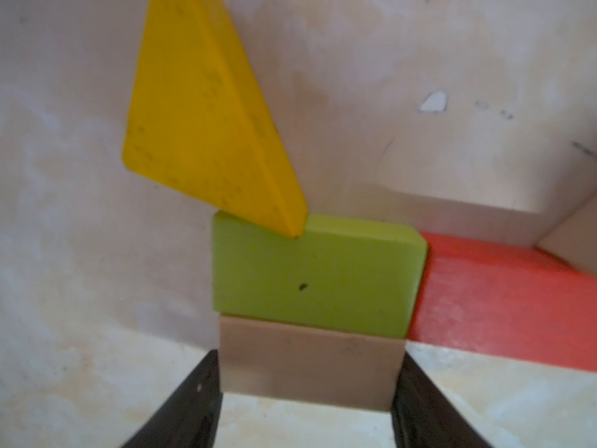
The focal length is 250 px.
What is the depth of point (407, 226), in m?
0.08
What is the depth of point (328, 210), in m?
0.08
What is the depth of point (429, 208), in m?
0.08
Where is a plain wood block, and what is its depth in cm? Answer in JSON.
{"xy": [284, 361], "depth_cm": 8.2}
